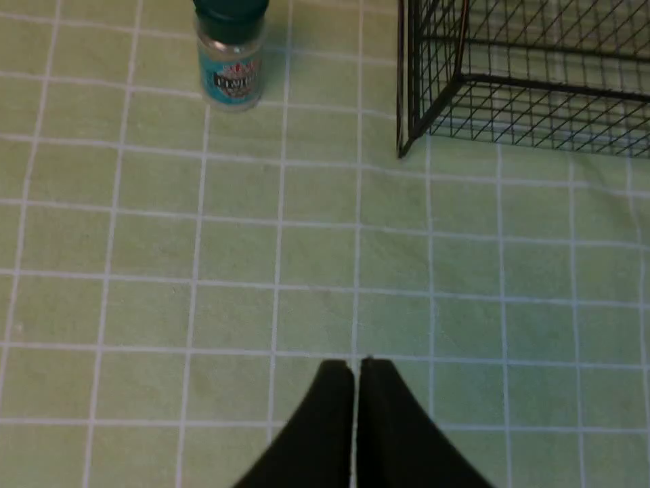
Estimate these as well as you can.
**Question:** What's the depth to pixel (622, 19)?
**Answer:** ~18.0 in

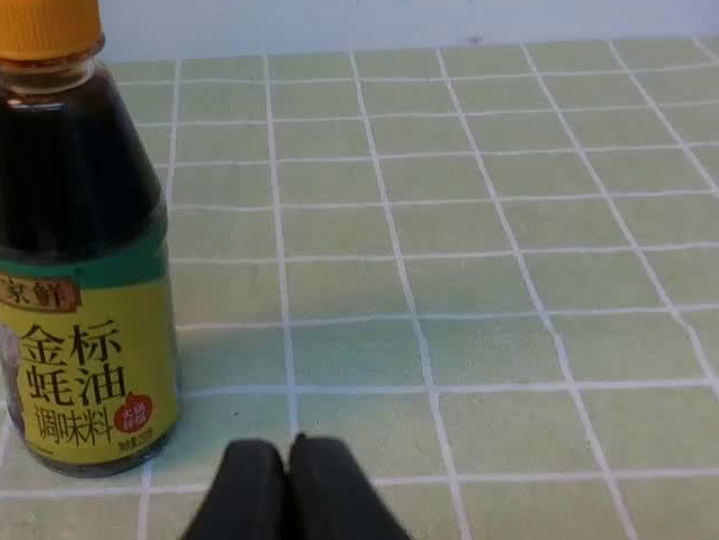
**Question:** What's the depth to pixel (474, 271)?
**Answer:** ~15.9 in

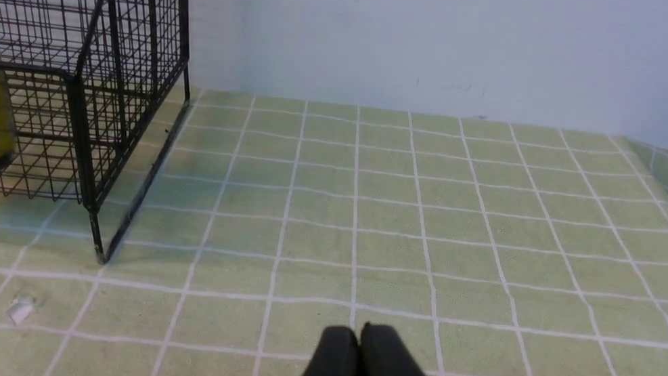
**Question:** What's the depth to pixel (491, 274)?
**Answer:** ~15.1 in

